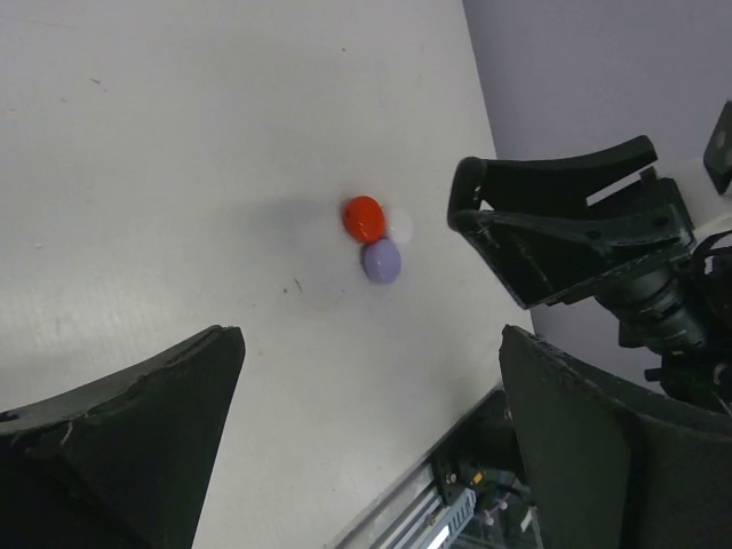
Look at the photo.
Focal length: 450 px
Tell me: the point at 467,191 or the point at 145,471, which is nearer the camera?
the point at 145,471
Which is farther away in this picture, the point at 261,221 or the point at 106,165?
the point at 261,221
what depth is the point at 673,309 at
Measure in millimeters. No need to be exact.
295 mm
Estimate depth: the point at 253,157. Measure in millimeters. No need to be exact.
392 mm
